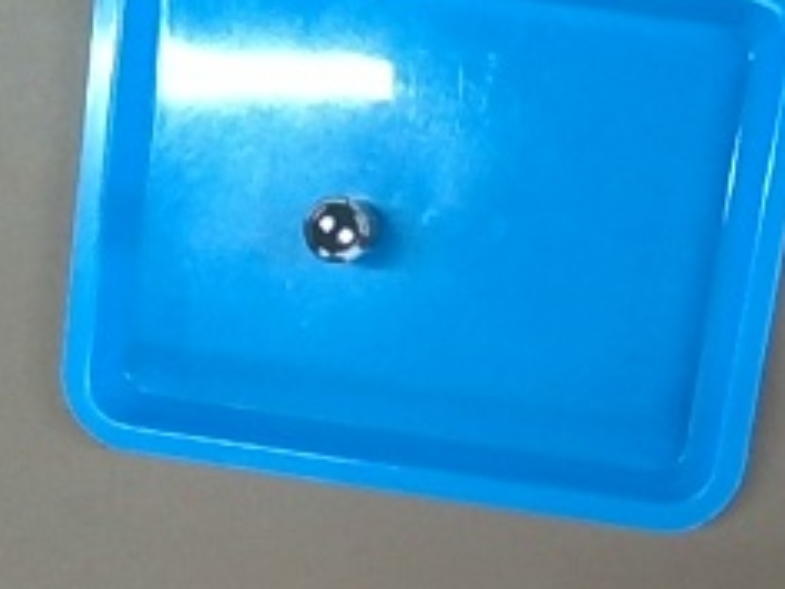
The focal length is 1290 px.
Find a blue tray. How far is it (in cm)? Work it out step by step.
Location: (557, 128)
Endpoints: (84, 156), (779, 260)
Apparent size = √((779 - 84)² + (260 - 156)²) = 703 px
Actual size ≈ 33.0 cm
Distance from the camera = focal length × actual size / apparent size = 1290 × 33.0 / 703 = 60.6 cm
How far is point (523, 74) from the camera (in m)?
0.620
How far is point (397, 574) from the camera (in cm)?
66.3
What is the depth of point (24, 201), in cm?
64.1
